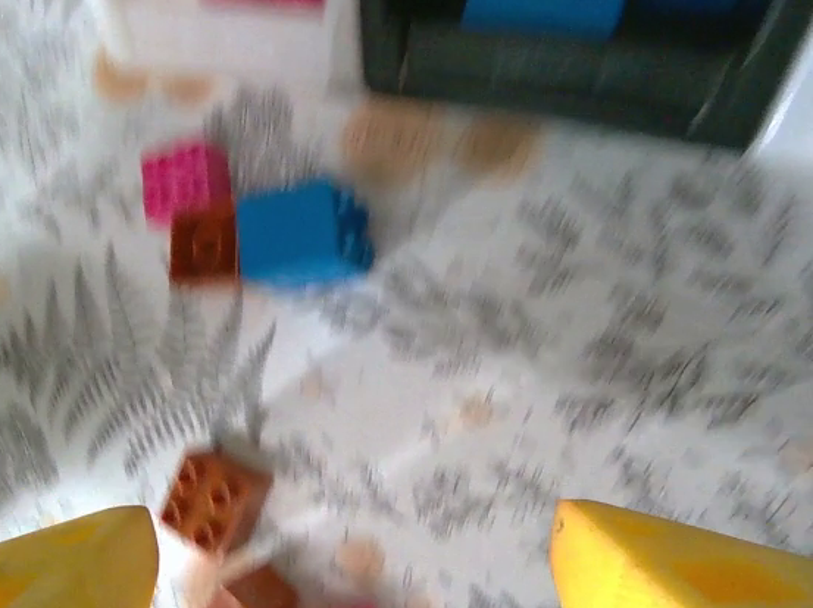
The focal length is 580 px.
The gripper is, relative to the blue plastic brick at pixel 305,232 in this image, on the right.
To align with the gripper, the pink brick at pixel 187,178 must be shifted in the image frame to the right.
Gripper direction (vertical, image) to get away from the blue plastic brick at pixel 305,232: down.
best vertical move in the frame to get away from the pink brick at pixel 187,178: down
